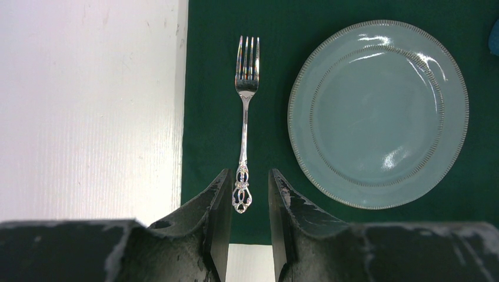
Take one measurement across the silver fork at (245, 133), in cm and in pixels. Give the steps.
True size ~ 20.8 cm
Opposite edges: (243, 212), (248, 37)
Size in pixels = sqrt((248 - 243)**2 + (212 - 37)**2) = 175 px
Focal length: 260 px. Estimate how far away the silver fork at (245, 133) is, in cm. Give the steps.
Depth = focal length * true size / size in pixels = 260 * 20.8 / 175 = 30.9 cm
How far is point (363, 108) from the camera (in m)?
0.305
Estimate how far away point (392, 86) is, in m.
0.304
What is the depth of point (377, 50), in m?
0.295
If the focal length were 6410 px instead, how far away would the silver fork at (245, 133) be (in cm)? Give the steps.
Depth = focal length * true size / size in pixels = 6410 * 20.8 / 175 = 761.9 cm
